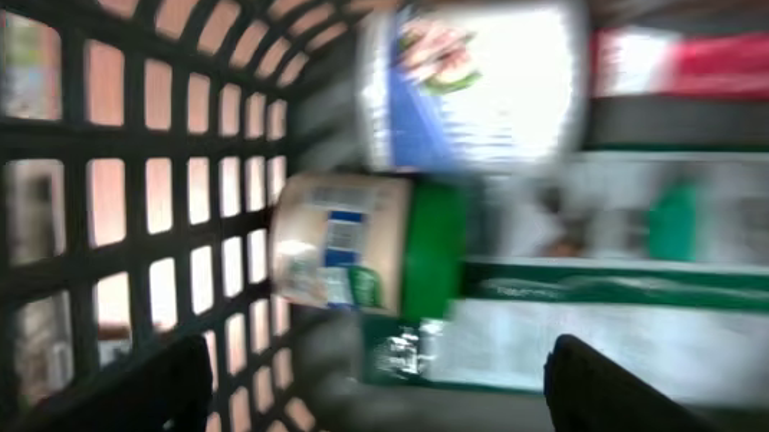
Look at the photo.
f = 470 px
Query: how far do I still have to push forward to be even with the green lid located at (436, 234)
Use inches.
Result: 3.9 in
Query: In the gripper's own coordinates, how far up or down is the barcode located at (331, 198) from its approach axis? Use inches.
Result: 0.8 in down
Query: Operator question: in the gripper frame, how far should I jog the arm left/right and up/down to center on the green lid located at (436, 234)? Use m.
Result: 0.026 m to the right, then 0.031 m down
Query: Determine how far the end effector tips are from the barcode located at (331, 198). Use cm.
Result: 12.0 cm
